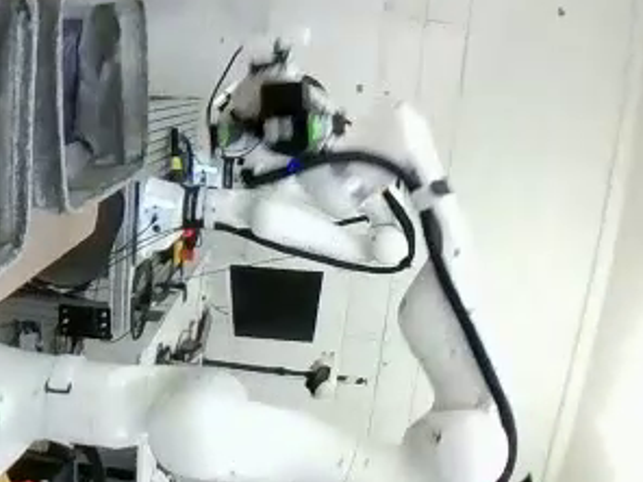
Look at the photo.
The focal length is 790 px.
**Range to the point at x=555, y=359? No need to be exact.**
Estimated at 151 in.

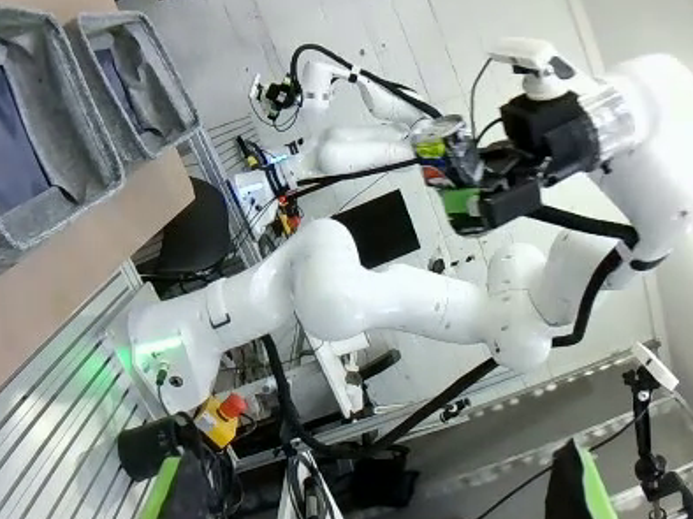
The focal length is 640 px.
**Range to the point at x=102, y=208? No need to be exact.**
Estimated at 31 in.

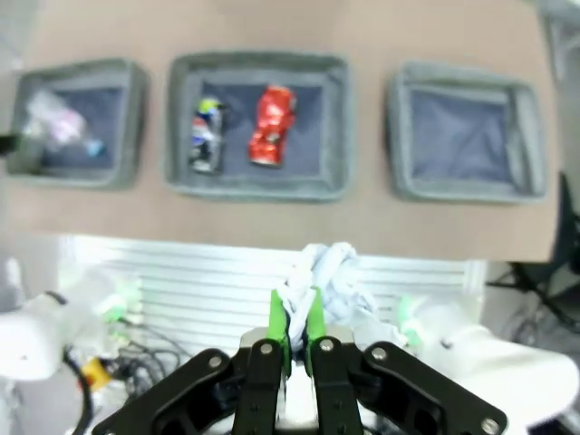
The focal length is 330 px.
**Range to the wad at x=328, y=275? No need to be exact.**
Estimated at 5 in.

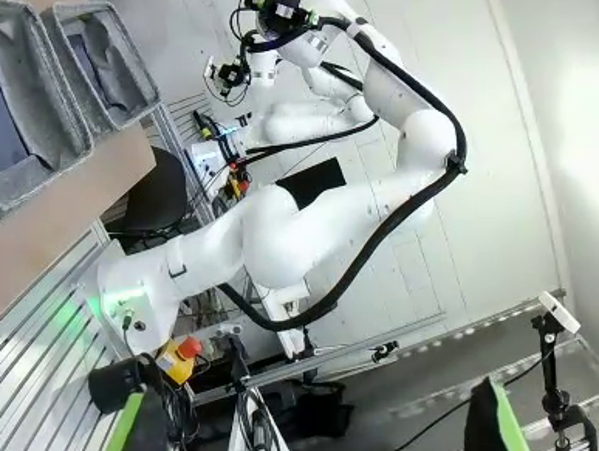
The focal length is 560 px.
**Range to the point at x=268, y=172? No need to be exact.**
Estimated at 121 in.

